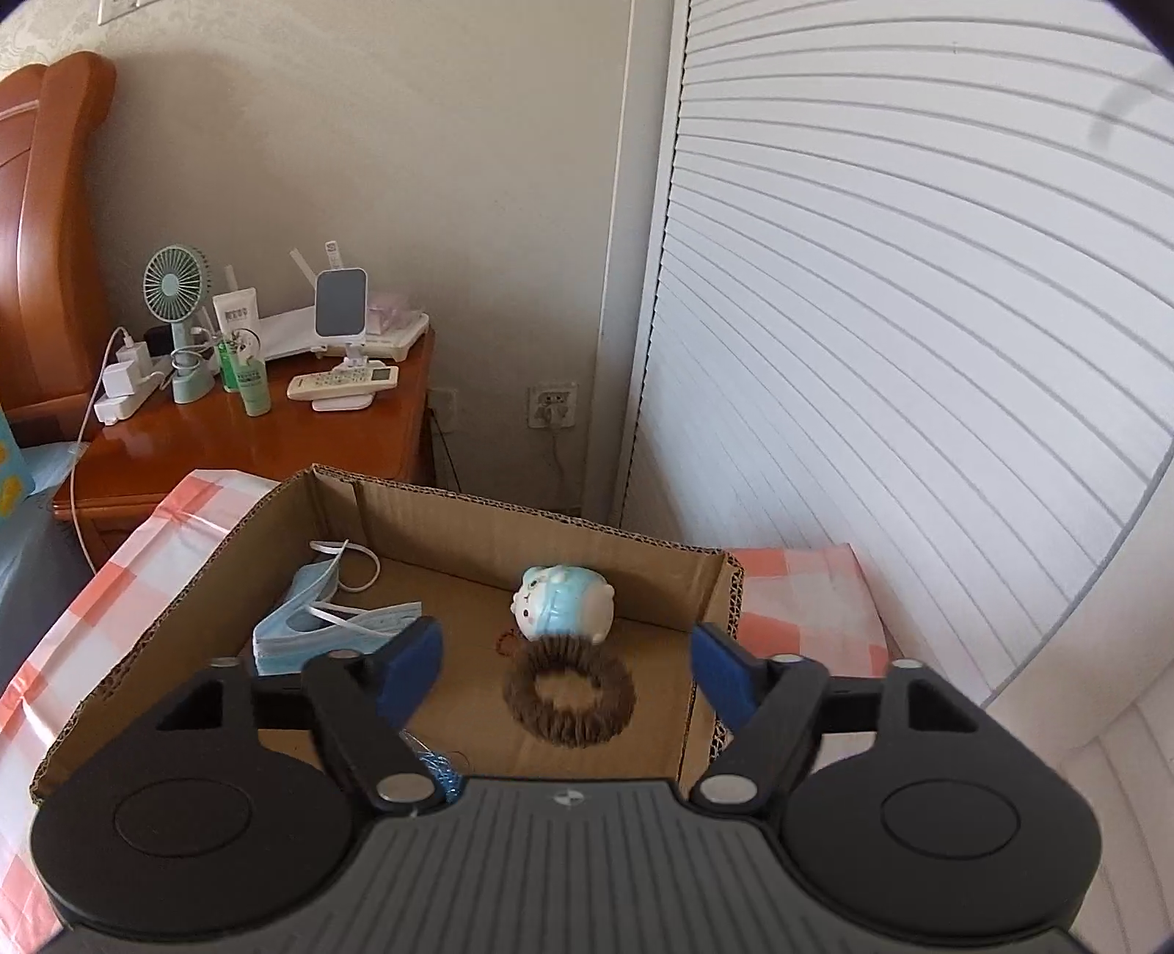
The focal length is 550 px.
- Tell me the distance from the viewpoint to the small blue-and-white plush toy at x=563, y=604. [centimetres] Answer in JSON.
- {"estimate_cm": 25.4}
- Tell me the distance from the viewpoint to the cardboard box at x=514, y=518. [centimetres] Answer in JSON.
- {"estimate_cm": 28.0}
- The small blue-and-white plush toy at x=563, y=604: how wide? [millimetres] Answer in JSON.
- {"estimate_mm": 34}
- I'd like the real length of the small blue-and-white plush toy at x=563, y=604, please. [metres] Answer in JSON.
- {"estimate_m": 0.049}
